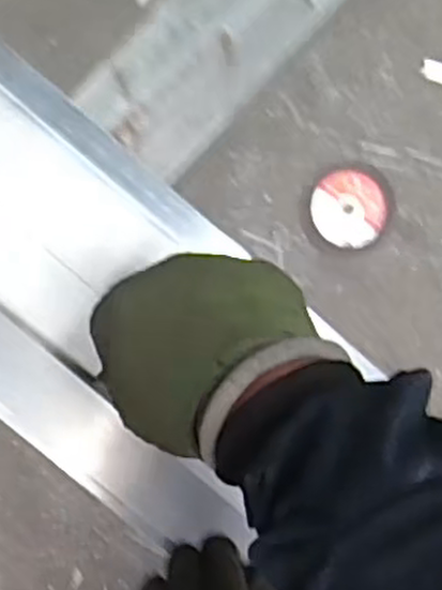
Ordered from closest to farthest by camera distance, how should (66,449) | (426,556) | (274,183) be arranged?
1. (426,556)
2. (66,449)
3. (274,183)

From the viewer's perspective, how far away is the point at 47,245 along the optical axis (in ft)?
1.572

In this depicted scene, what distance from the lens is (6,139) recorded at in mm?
479

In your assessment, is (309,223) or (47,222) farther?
(309,223)

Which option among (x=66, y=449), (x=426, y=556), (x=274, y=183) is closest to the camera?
(x=426, y=556)

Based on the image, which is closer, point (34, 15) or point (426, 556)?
point (426, 556)

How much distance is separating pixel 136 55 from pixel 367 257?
556 millimetres

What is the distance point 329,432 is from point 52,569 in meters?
0.783

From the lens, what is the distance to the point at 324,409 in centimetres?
29.1

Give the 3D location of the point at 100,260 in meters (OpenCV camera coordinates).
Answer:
(-0.071, -0.020, 0.479)

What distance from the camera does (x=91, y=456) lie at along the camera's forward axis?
0.473 meters

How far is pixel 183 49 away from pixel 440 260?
1.921 ft

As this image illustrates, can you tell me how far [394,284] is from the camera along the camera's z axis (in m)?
1.006

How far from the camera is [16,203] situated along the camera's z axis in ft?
1.571

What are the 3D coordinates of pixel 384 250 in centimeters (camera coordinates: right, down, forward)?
(19.4, -5.1, 100.5)

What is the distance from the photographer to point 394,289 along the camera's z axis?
100.5 cm

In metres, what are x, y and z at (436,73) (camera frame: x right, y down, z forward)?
(0.243, -0.248, 0.994)

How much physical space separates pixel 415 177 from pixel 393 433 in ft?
2.494

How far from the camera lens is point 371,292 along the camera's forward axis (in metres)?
1.003

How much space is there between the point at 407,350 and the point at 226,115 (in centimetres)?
55.9

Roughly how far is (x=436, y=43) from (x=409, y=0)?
0.186 feet

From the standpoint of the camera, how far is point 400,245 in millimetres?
1005

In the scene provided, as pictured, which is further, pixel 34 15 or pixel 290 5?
pixel 34 15
